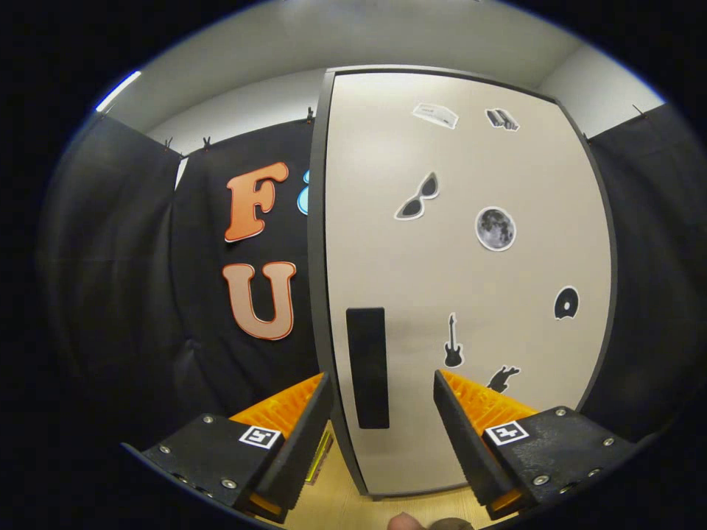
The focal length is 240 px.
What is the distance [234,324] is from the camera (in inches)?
31.73

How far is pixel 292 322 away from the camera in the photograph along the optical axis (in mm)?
765

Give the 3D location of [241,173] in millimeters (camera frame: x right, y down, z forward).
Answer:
(-469, -428, 847)

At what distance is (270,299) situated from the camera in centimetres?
78.4

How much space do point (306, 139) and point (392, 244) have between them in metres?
0.842

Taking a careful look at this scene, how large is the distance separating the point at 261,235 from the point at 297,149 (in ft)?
1.309

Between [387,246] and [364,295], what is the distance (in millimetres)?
54

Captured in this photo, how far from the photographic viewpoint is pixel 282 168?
81.4 centimetres

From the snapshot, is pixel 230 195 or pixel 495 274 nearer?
pixel 495 274

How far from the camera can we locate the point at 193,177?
0.883 meters

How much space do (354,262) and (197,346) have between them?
3.074 ft

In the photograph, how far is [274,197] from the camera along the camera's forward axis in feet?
2.652

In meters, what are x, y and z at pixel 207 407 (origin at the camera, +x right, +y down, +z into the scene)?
(-0.648, 0.662, 0.696)

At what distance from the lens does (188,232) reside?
85.0 cm

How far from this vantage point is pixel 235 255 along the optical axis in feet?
2.691

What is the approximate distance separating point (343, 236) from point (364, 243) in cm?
2.0

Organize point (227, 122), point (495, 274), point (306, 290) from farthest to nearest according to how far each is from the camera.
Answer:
point (227, 122), point (306, 290), point (495, 274)

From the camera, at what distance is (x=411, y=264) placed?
20.7 cm

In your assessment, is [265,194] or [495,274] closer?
[495,274]

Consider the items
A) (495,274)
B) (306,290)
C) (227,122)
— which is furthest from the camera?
(227,122)

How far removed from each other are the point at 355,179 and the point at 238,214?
76.9 cm

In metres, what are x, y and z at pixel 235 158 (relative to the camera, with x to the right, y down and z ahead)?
(-0.528, -0.527, 0.864)

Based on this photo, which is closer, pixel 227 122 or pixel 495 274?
pixel 495 274
